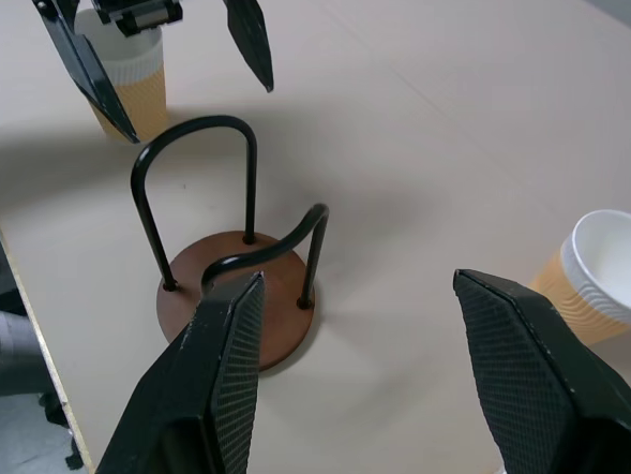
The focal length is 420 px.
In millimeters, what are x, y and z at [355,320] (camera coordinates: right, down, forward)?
(27, 57, 292)

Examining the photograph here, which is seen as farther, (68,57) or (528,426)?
(68,57)

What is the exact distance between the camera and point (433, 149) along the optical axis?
1.309 feet

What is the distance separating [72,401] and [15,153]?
0.677ft

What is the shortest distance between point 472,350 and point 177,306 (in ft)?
0.708

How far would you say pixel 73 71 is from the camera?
0.640 feet

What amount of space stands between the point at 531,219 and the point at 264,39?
0.909ft

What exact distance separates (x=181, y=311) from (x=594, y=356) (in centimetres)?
24.2

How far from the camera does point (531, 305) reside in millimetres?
76

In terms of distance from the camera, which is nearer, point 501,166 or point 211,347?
point 211,347

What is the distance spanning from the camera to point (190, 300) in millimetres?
273

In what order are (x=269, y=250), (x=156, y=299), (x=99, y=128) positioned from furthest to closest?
(x=99, y=128), (x=156, y=299), (x=269, y=250)

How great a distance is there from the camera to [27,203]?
306 millimetres

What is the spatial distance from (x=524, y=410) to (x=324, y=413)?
0.669ft

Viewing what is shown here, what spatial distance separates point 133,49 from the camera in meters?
0.281

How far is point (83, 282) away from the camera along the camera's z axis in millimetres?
278

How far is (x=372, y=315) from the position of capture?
0.296m

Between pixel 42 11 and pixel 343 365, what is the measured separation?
24.9 cm

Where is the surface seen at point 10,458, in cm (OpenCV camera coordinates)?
(-62.4, 45.2, 85.2)

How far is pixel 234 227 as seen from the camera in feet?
1.039

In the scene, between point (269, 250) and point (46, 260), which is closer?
point (269, 250)

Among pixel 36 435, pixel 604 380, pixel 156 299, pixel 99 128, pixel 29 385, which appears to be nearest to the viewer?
pixel 604 380

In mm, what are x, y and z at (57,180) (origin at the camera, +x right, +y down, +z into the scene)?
(-197, -43, 320)
